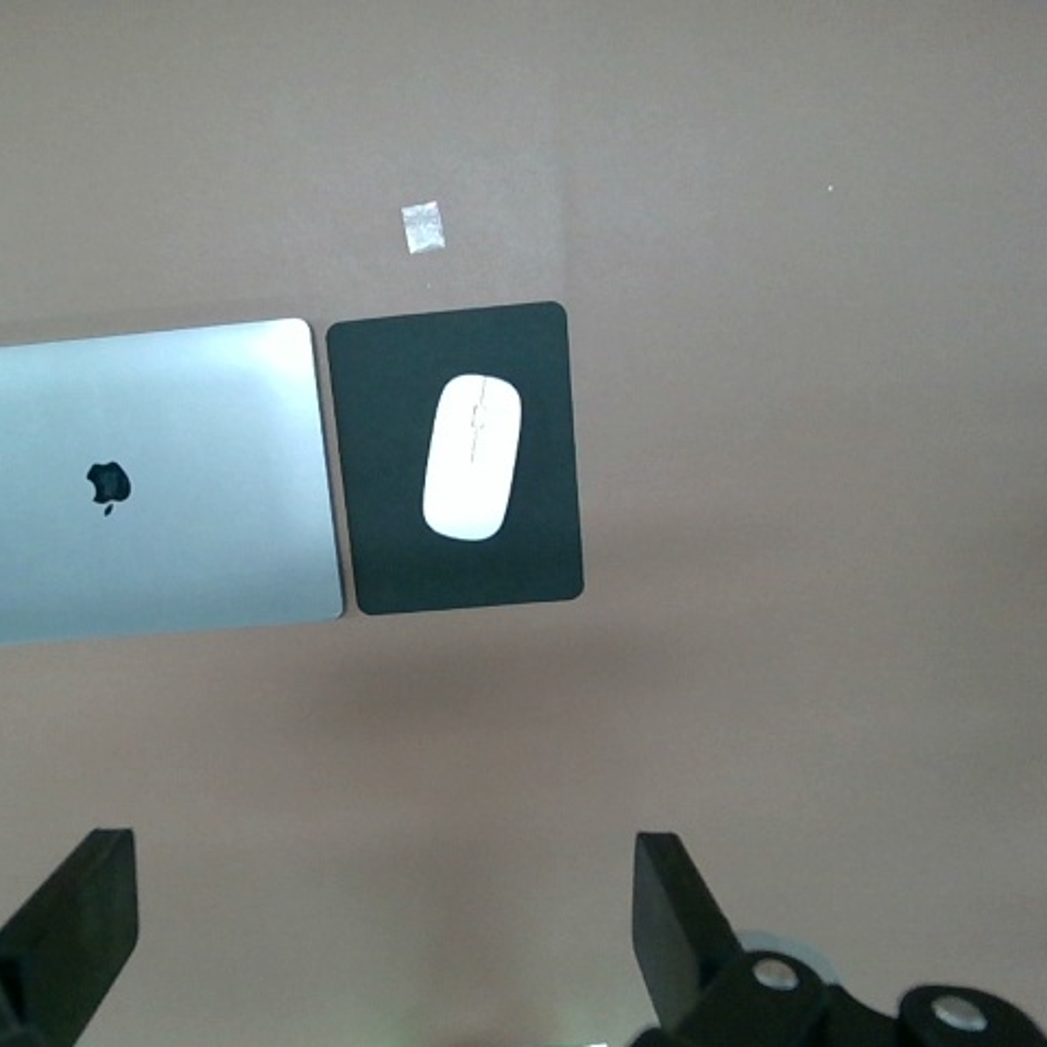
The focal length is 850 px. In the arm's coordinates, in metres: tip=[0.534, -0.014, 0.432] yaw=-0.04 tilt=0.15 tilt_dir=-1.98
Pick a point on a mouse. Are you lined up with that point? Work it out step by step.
Mouse: at (472, 454)
Spot straight below the gripper: (459, 480)
Error right in the image ≈ 0.008 m
Error up in the image ≈ 0.018 m
Image right, in the arm's axes = (cos(yaw), sin(yaw)) = (cos(-0.04), sin(-0.04)) = (0.999, -0.040)
Image up, in the arm's axes = (-sin(yaw), cos(yaw)) = (0.040, 0.999)
Move = error right * image right + error up * image up = 0.008 * (0.999, -0.040) + 0.018 * (0.040, 0.999) = (0.009, 0.018) m
New position = tip + move = (0.534, -0.014) + (0.009, 0.018) = (0.543, 0.004) m
Length of the move = sqrt(0.009^2 + 0.018^2) = 0.02012 m
Lined up (within 0.02 m)? 0.02012 >= 0.02, so no
